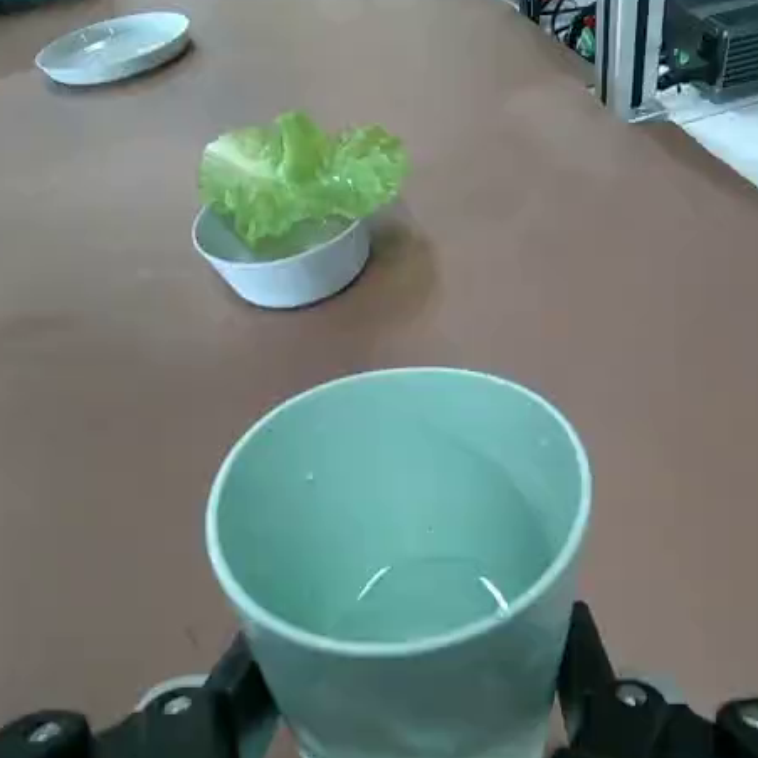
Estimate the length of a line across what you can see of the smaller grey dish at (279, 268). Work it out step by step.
Actual span ≈ 10.2 cm
Edges: (200, 254), (364, 268)
Apparent span = √((364 − 200)² + (268 − 254)²) = 165 px
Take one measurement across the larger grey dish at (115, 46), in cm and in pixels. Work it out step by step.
Actual span ≈ 17.3 cm
Edges: (43, 70), (188, 29)
Apparent span = √((188 − 43)² + (70 − 29)²) = 151 px
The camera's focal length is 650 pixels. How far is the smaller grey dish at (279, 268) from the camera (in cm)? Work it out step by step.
Depth = focal length × actual span ÷ apparent span = 650 × 10.2 ÷ 165 = 40.2 cm
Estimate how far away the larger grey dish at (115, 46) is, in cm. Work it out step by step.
Depth = focal length × actual span ÷ apparent span = 650 × 17.3 ÷ 151 = 74.5 cm
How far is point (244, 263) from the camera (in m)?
0.391
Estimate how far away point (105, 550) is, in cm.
32.1
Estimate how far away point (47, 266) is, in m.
0.504
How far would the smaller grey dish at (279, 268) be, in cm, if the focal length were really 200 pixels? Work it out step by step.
Depth = focal length × actual span ÷ apparent span = 200 × 10.2 ÷ 165 = 12.4 cm
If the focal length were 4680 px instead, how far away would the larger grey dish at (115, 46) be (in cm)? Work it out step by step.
Depth = focal length × actual span ÷ apparent span = 4680 × 17.3 ÷ 151 = 536.2 cm
